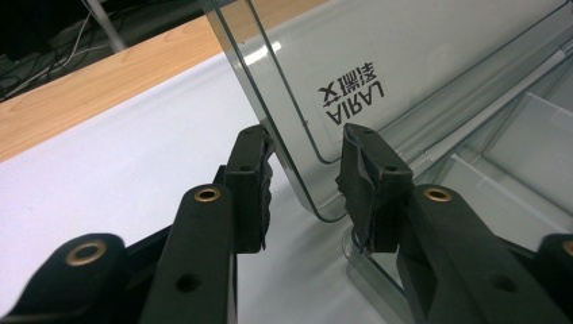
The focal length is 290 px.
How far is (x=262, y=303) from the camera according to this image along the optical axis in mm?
119

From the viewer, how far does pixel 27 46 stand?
142.7cm

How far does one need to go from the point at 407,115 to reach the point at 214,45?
0.20 m

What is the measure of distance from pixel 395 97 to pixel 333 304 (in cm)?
8.6

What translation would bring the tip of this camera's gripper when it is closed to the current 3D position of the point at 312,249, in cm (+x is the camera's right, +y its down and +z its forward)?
(0.2, 3.7, 1.9)

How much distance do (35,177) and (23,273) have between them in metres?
0.06

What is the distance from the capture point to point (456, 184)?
0.344 ft

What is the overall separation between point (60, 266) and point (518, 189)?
17.5 centimetres

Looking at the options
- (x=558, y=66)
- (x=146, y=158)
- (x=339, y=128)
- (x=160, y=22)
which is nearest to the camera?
(x=339, y=128)

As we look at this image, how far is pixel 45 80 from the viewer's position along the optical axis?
1325mm

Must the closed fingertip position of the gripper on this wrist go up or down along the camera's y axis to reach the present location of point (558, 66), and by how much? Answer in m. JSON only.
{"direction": "up", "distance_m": 0.044}

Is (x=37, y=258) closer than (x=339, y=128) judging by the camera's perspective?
No

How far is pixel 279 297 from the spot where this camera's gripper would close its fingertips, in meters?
0.06

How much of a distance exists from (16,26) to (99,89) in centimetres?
167.1

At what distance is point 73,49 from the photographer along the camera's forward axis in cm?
142.5

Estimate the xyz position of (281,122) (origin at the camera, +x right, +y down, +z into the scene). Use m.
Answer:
(-0.002, -0.013, 0.096)

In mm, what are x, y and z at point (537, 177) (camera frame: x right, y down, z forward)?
(114, 7, 132)

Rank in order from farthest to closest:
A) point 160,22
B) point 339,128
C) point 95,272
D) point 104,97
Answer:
point 160,22 > point 104,97 > point 339,128 > point 95,272

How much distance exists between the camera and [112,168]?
16.6 centimetres

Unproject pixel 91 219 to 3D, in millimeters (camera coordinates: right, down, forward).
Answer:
(-99, 29, 147)

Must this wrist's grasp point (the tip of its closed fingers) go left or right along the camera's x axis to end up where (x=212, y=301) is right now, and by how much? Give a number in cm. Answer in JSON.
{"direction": "left", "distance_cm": 2.1}

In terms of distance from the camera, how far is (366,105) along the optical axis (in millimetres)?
109

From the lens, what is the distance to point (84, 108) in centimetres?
22.7

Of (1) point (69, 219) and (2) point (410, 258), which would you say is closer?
(2) point (410, 258)

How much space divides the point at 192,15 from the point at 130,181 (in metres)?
1.70

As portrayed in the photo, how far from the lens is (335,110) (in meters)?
0.10

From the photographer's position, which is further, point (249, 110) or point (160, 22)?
point (160, 22)
